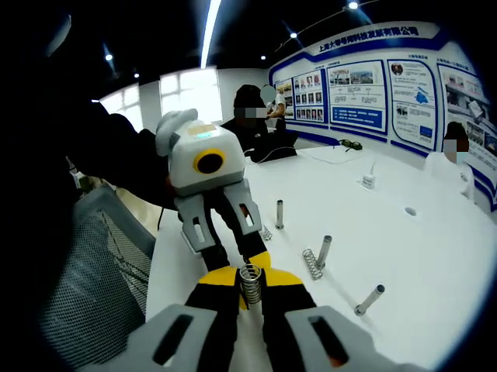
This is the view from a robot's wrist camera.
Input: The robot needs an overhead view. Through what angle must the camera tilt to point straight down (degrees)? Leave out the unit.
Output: 66
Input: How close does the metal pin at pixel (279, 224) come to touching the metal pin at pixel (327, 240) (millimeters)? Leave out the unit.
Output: 105
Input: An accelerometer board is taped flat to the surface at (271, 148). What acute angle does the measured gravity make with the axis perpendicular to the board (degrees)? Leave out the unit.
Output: 85
